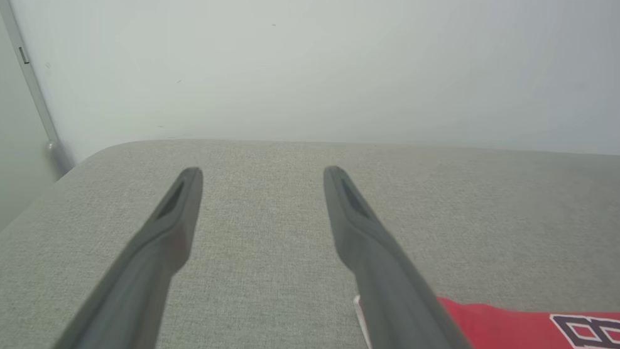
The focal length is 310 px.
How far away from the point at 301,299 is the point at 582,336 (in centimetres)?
20.7

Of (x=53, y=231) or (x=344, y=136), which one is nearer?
(x=53, y=231)

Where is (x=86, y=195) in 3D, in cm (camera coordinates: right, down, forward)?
(-27.9, 2.7, 36.0)

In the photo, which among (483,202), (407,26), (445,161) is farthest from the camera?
(407,26)

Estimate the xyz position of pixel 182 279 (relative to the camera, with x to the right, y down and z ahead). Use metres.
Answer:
(-0.109, 0.090, 0.261)

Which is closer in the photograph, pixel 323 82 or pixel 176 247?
pixel 176 247

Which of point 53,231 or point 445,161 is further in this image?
point 445,161

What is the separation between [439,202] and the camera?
37.7 centimetres

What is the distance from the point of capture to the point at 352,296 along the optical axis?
26.3cm

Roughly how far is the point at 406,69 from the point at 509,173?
0.300 meters

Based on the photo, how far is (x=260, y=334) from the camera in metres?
0.231

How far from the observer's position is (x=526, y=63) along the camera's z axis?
2.119 ft

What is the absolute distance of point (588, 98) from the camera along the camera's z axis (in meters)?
0.693

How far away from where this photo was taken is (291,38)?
0.603 meters

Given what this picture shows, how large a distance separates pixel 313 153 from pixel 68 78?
0.602 m

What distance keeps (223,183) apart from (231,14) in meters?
0.379

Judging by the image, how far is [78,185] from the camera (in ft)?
1.248

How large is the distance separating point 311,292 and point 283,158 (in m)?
0.230

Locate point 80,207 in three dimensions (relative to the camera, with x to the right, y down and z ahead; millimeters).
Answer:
(-269, 39, 337)

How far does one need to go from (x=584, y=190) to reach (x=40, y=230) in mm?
651

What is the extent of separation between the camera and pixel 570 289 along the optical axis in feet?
0.929

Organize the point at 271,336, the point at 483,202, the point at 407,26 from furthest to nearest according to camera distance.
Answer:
the point at 407,26, the point at 483,202, the point at 271,336

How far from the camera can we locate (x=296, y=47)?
24.14 inches
